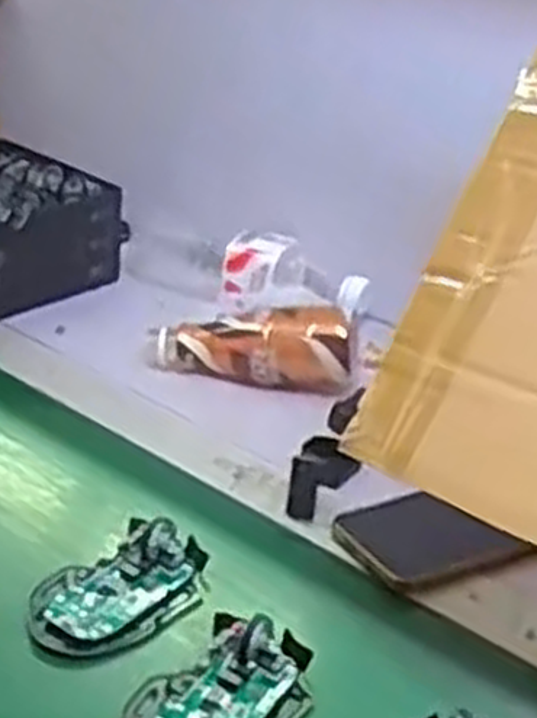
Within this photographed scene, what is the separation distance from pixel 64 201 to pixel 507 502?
1.817 ft

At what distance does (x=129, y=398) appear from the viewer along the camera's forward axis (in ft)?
2.717

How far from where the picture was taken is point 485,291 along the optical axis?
53.9 cm

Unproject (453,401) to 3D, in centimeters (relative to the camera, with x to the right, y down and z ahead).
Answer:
(8.4, 2.0, 52.1)

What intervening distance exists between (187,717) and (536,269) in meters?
0.269

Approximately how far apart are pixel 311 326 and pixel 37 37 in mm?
517

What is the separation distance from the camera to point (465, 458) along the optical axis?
0.515m

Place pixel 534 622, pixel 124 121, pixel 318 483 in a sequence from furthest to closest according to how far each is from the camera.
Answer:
1. pixel 124 121
2. pixel 318 483
3. pixel 534 622

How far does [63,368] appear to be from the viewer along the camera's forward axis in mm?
870

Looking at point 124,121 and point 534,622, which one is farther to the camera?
point 124,121

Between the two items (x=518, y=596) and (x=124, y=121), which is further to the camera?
(x=124, y=121)

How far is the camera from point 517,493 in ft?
1.643

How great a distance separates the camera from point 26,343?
89.6cm

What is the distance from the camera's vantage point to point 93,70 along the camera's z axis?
3.920 feet

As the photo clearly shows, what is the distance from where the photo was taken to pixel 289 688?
56.5 centimetres

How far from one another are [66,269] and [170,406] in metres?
0.191

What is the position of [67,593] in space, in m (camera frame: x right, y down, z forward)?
(-0.112, 0.131, 0.608)

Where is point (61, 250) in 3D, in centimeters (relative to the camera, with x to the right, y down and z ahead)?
(-17.5, -9.1, 93.8)

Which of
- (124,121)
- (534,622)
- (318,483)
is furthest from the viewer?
(124,121)

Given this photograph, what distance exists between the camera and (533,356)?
0.517 meters

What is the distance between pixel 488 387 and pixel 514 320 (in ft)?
0.122

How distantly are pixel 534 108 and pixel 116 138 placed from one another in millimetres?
757
